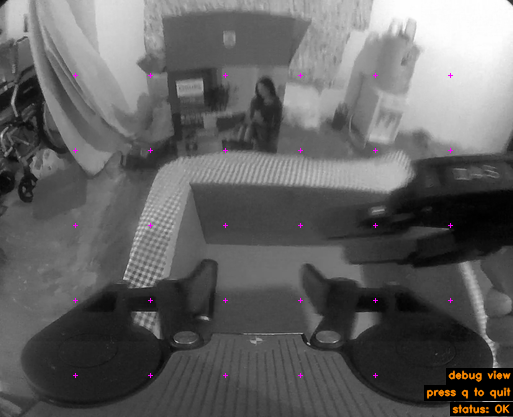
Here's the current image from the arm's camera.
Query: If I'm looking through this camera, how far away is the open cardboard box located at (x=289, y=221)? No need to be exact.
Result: 30 cm
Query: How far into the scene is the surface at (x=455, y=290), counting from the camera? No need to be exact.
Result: 20 cm
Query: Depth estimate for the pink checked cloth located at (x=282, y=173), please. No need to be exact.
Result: 44 cm
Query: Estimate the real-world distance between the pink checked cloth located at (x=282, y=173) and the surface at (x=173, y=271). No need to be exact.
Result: 30 cm
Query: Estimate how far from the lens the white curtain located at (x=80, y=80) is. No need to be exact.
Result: 66 cm
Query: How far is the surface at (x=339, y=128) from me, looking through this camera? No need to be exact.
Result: 150 cm
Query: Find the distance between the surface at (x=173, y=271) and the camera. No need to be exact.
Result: 19 cm
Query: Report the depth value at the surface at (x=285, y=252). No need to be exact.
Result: 33 cm
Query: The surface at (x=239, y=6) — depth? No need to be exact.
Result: 101 cm
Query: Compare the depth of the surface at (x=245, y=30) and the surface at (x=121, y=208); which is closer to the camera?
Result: the surface at (x=245, y=30)
